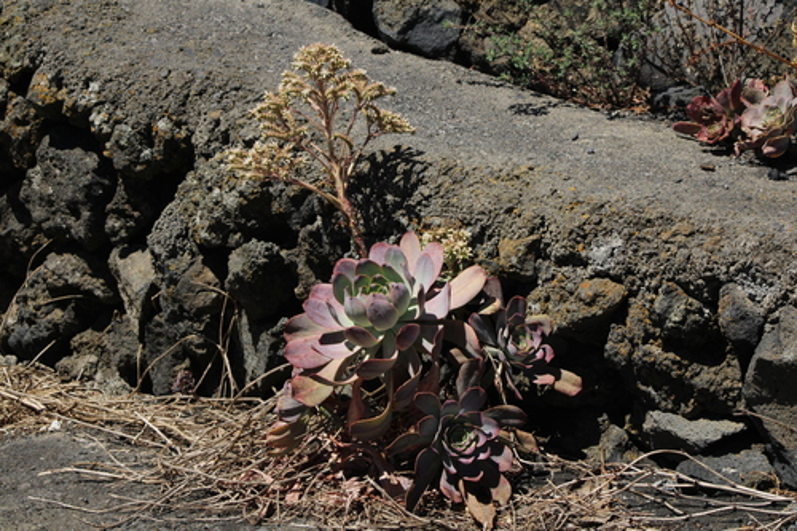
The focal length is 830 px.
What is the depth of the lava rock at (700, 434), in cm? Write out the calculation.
Edge pixels: (645, 416), (745, 429)
True span: about 30.0 cm
Apparent span = sqrt((745 - 645)^2 + (429 - 416)^2) = 101 px
Distance = focal length * true span / apparent span = 830 * 30.0 / 101 = 246.5 cm
